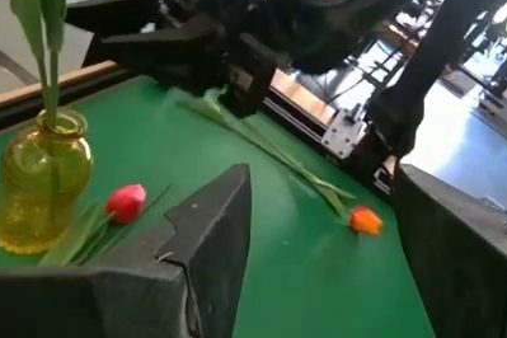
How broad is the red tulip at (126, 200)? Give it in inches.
Approx. 1.6 inches
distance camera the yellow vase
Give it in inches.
Approx. 11.9 inches
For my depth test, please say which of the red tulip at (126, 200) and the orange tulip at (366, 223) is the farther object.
The orange tulip
